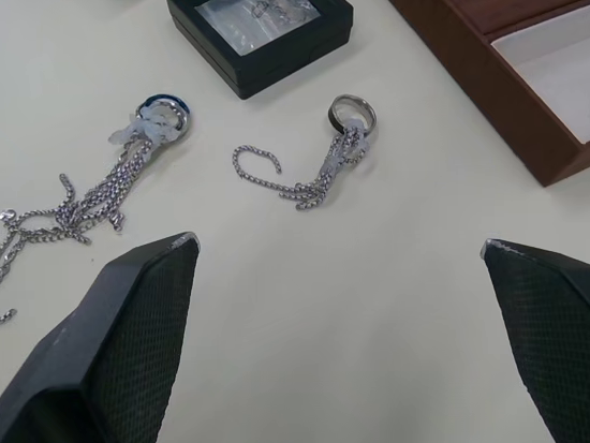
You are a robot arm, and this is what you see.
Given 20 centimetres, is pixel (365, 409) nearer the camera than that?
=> Yep
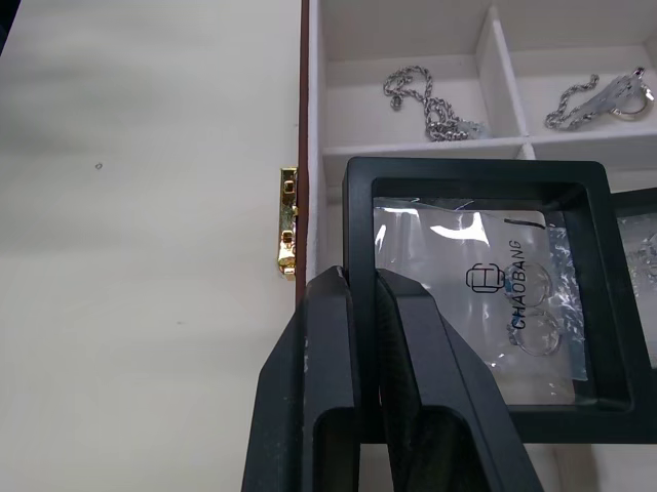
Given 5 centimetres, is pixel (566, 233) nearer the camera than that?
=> Nope
